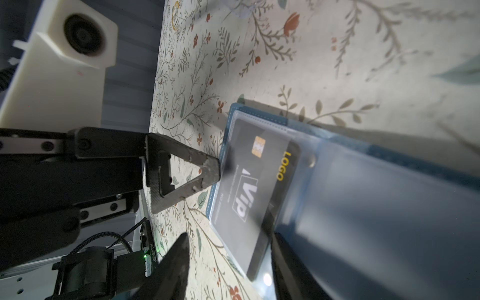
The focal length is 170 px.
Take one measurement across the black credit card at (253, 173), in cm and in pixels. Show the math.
Actual size ≈ 8.8 cm
Edges: (228, 249), (269, 129)
Apparent size = √((269 - 228)² + (249 - 129)²) = 127 px
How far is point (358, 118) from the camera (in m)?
0.073
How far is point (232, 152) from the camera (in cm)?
12.9
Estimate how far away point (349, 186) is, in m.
0.066
